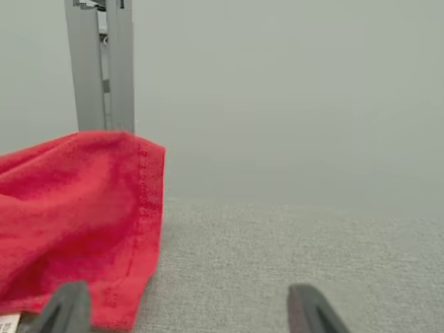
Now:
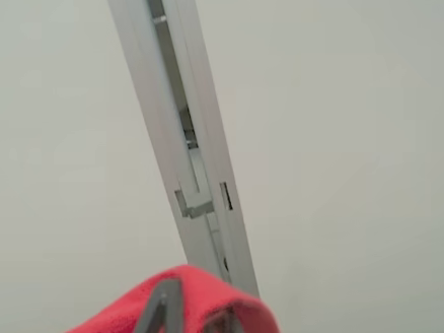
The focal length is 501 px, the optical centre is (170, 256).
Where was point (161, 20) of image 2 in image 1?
out of view
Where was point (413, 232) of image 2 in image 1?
[273, 73]
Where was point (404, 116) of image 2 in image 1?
out of view
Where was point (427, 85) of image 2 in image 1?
out of view
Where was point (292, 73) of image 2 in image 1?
out of view
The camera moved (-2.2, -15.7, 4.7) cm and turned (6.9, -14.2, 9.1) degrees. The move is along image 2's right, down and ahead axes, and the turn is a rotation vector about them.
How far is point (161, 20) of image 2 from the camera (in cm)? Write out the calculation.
Match in image 1: out of view, so can't triangulate
Estimated depth ≈ 51.6 cm
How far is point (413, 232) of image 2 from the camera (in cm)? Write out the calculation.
Match in image 1: (273, 73)
Lens distortion: small
With the camera's turn undone = (273, 73) rotated by (-6.9, 14.2, -9.1) degrees = (377, 103)
Disparity in y = 103 - 232 = -129 px
Pixels from centre = 103 - 256 = -153 px
Depth = (focal length × move down - pixels from centre × move ahead) / disparity = (501 × (-15.7) - (-153) × 4.7) / (-129) = (-7865.7 - (-719.1)) / (-129) = -7146.6 / (-129) = 55.4 cm
